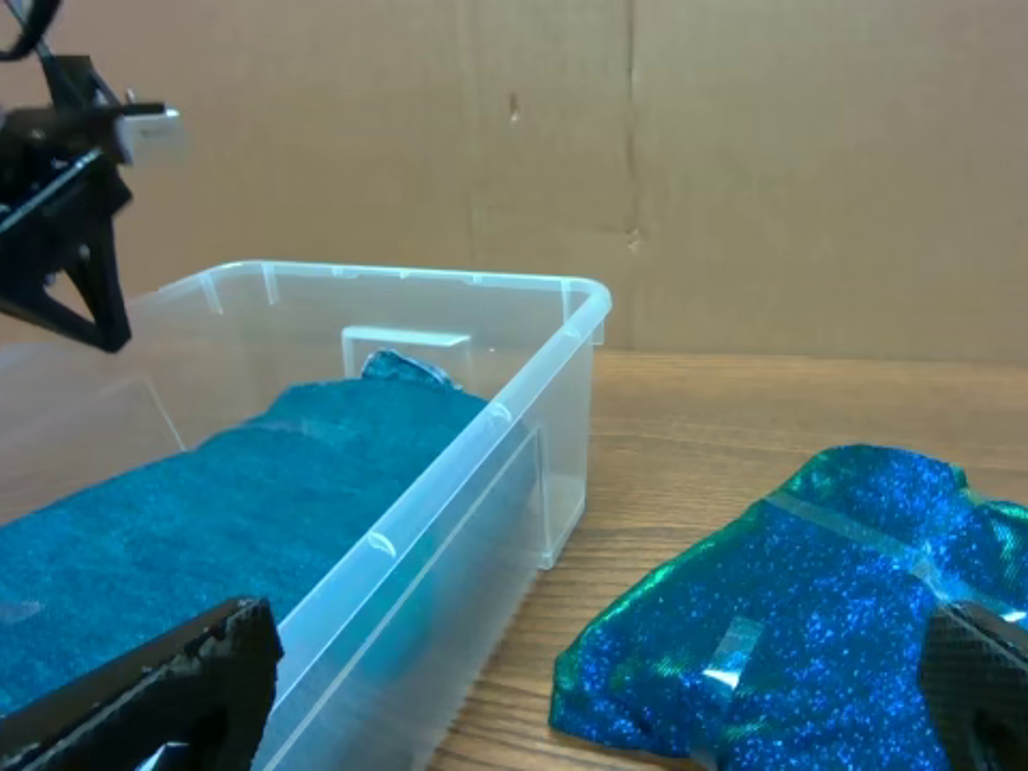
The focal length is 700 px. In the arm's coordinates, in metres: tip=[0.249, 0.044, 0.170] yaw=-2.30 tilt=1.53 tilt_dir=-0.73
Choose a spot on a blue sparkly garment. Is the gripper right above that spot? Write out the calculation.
Blue sparkly garment: at (883, 600)
Where the gripper would land: below the image
Gap right in the image ≈ 0.110 m
Gap up in the image ≈ 0.145 m
Image right, in the arm's axes = (cos(yaw), sin(yaw)) = (cos(-2.30), sin(-2.30)) = (-0.666, -0.746)
Image up, in the arm's axes = (-sin(yaw), cos(yaw)) = (0.746, -0.666)
Move = gap right × image right + gap up × image up = 0.110 × (-0.666, -0.746) + 0.145 × (0.746, -0.666) = (0.035, -0.179) m
New position = tip + move = (0.249, 0.044) + (0.035, -0.179) = (0.284, -0.135) m
Length of the move = √(0.035² + (-0.179)²) = 0.182 m
Lined up (within 0.02 m)? 0.182 ≥ 0.02, so no
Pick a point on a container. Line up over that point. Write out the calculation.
Container: at (455, 493)
Where the gripper would land: below the image
Gap right in the image ≈ -0.051 m
Gap up in the image ≈ 0.122 m
Image right, in the arm's axes = (cos(yaw), sin(yaw)) = (cos(-2.30), sin(-2.30)) = (-0.666, -0.746)
Image up, in the arm's axes = (-sin(yaw), cos(yaw)) = (0.746, -0.666)
Move = gap right × image right + gap up × image up = -0.051 × (-0.666, -0.746) + 0.122 × (0.746, -0.666) = (0.125, -0.043) m
New position = tip + move = (0.249, 0.044) + (0.125, -0.043) = (0.374, 0.001) m
Length of the move = √(0.125² + (-0.043)²) = 0.132 m
Lined up before moving (within 0.02 m)? 0.132 ≥ 0.02, so no
